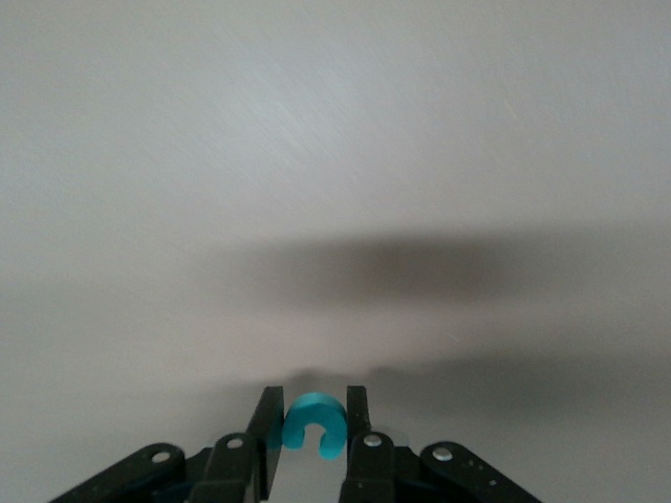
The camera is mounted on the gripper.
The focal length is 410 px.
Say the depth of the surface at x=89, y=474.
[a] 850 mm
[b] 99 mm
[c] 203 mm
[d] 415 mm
c
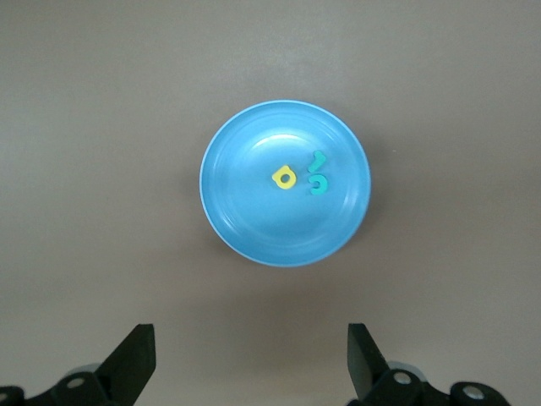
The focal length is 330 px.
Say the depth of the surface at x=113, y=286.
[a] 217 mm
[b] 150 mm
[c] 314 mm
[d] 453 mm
d
